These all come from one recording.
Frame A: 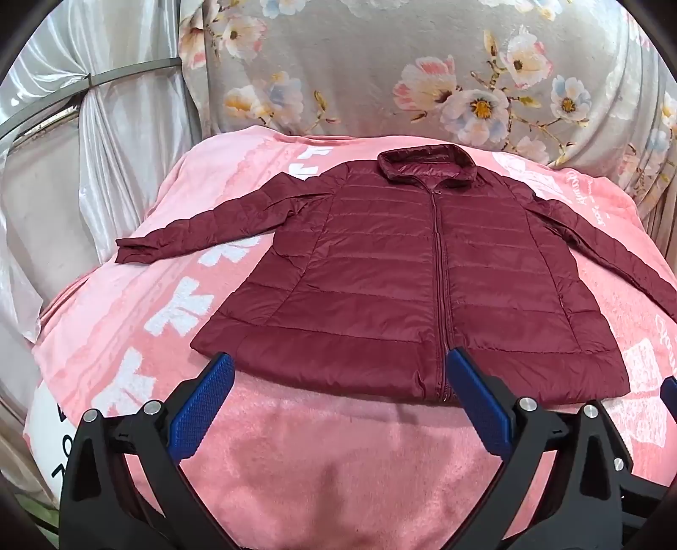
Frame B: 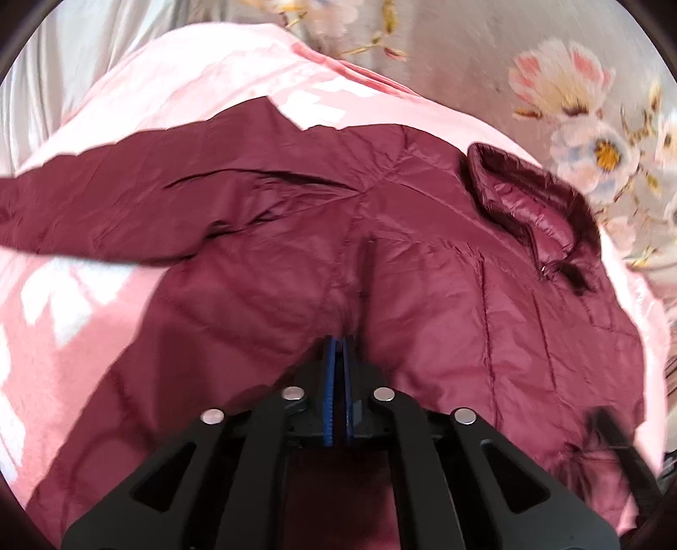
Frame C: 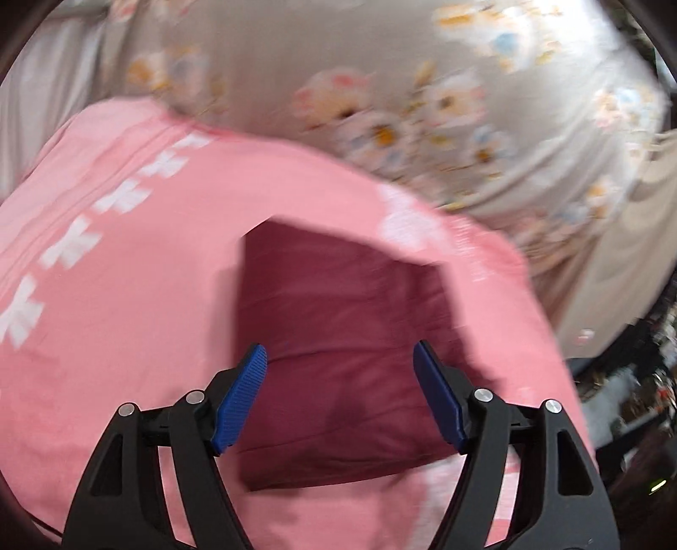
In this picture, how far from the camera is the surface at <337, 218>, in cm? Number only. 53.9
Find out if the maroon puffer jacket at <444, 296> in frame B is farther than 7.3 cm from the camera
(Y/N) Y
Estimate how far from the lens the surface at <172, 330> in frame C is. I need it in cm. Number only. 25.5
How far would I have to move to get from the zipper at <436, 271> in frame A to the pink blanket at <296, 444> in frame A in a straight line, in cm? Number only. 25.2
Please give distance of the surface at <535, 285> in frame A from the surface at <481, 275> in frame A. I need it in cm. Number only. 8.2
